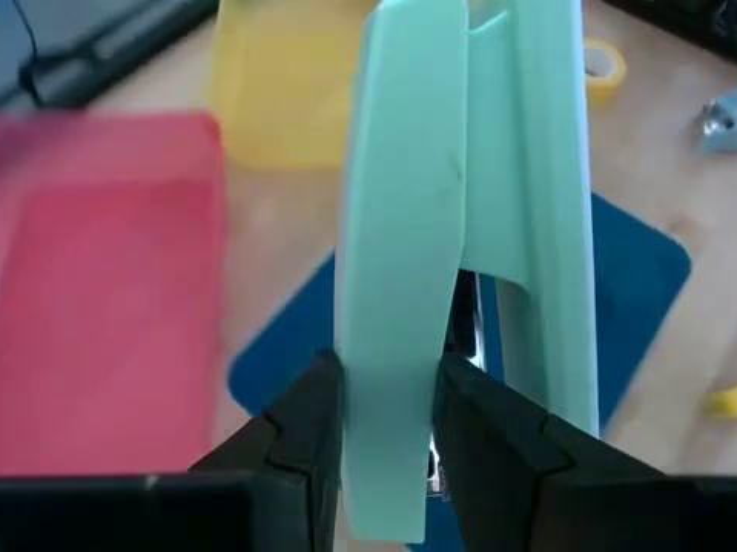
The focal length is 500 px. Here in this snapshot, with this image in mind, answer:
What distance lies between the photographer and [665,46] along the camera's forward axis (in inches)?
20.57

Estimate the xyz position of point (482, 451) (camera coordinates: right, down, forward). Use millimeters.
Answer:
(17, 27, 76)

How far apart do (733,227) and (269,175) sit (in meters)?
0.39

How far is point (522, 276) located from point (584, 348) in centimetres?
2.0

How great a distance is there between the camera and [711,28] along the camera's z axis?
0.51m

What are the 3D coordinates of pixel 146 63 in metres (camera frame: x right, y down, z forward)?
(-0.213, -0.204, 0.463)

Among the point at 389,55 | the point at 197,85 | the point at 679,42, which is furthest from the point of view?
the point at 679,42

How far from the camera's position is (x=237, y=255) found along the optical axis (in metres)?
0.38

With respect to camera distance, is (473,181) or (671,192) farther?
(671,192)

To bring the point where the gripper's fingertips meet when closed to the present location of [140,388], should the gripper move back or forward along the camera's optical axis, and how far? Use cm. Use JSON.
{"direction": "forward", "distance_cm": 22.0}

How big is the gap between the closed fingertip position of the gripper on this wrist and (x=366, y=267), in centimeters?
2.5

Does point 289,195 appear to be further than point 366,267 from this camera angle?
Yes

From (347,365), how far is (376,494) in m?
0.03

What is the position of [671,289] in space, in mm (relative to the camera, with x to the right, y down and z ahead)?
(195, 9, 330)

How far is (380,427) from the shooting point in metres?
0.10

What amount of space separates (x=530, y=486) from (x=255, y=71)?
48.2 cm

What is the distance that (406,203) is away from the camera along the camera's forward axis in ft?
0.32

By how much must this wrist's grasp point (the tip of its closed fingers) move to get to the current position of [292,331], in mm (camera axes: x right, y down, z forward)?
(-54, 17, 218)

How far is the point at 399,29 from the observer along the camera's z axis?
0.09m

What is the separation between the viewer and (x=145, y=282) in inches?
14.32

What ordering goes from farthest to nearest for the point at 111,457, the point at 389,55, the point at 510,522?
1. the point at 111,457
2. the point at 389,55
3. the point at 510,522

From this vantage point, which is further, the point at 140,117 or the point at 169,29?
the point at 169,29

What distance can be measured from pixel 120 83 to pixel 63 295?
21.7 centimetres

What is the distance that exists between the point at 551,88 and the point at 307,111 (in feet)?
1.24

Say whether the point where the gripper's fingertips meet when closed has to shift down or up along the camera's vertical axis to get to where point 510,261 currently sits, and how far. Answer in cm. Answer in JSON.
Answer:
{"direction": "up", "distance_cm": 2.3}

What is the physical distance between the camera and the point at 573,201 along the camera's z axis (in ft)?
0.35

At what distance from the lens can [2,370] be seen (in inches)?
12.86
